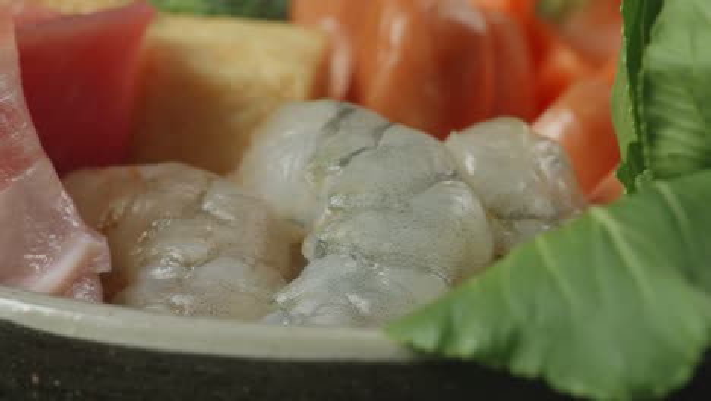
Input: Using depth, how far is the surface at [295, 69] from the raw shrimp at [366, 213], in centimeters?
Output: Looks like 7.3 centimeters.
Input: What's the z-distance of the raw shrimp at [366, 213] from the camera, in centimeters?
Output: It's roughly 25.0 centimeters from the lens.
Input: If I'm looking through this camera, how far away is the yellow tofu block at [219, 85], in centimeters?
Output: 31.6 centimeters.
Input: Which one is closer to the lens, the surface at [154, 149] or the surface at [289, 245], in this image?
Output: the surface at [289, 245]
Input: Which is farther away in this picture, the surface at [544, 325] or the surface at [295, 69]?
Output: Farther: the surface at [295, 69]
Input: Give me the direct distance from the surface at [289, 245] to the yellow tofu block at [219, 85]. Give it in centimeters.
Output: I'd say 5.9 centimeters.
